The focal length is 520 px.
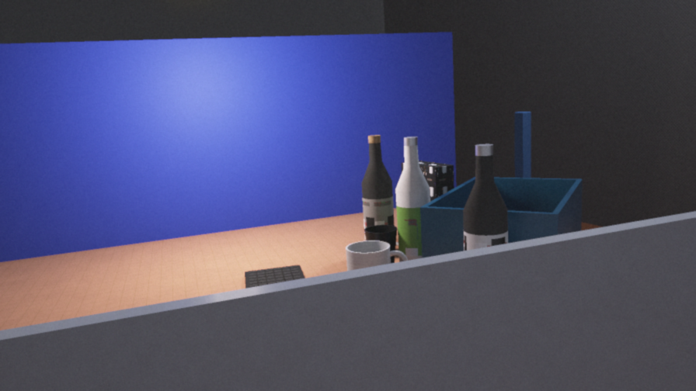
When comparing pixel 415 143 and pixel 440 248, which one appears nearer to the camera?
pixel 440 248

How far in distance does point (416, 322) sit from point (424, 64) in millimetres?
1456

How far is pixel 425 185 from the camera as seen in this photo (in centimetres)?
115.2

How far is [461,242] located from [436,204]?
4.53 inches

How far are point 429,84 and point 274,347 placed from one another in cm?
151.5

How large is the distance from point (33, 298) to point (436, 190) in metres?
0.968

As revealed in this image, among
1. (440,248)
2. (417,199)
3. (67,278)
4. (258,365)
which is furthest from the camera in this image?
(67,278)

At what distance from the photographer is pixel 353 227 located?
1.619 metres

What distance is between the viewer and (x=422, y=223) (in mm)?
1057

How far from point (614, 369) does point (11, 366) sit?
57.5 cm

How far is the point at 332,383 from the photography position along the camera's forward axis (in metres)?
0.466

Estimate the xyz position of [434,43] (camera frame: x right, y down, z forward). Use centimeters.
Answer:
(29.9, -52.4, 180.9)

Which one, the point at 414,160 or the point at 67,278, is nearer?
the point at 414,160

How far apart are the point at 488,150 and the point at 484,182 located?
0.184 feet

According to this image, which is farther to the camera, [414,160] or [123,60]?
[123,60]

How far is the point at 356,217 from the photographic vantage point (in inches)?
68.96

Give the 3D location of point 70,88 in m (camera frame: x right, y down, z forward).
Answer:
(-0.782, -0.301, 1.475)

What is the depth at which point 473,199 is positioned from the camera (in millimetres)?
904

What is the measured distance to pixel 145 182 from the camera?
1.577 m

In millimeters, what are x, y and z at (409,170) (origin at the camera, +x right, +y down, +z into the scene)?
(136, -56, 1151)

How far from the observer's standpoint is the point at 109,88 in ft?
4.943

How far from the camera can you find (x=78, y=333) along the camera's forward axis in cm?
39.1

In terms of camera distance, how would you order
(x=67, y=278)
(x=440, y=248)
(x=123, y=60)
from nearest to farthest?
1. (x=440, y=248)
2. (x=67, y=278)
3. (x=123, y=60)
